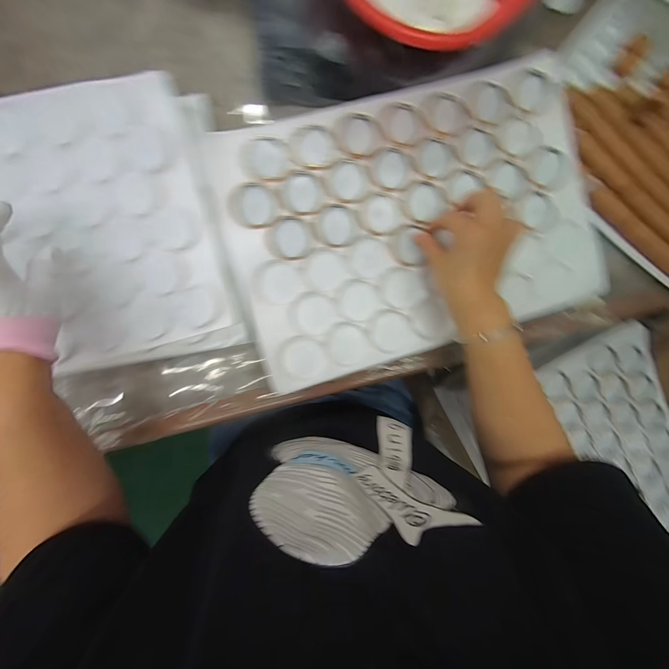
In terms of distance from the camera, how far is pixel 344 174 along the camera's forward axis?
1.149ft

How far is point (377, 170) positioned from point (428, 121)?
0.09 metres

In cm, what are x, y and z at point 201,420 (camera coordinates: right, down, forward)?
(-17.1, 11.1, 37.9)

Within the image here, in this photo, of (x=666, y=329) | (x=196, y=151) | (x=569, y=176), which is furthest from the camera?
(x=666, y=329)

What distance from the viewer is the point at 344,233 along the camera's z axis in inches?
14.06

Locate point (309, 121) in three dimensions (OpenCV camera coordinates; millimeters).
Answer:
(-29, -249, 344)

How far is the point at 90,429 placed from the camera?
1.202 feet

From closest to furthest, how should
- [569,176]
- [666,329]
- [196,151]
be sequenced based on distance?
[196,151] < [569,176] < [666,329]

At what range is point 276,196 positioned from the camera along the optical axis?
13.57 inches

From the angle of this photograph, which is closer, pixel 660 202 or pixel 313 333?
pixel 313 333

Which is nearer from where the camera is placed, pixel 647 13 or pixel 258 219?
pixel 258 219

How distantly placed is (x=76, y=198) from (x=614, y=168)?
682mm

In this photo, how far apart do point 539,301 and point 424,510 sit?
0.31m

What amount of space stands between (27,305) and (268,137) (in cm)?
29.0

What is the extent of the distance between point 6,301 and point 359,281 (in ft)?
1.07

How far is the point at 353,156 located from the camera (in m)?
0.35

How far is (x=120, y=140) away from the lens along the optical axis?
337 millimetres

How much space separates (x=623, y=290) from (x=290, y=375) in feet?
1.67

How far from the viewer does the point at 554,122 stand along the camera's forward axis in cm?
37.2

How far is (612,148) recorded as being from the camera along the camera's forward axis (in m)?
0.40

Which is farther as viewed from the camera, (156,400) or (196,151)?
(156,400)

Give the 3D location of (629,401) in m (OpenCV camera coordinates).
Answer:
(0.522, 0.119, 0.523)

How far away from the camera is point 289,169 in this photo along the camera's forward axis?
34.4cm
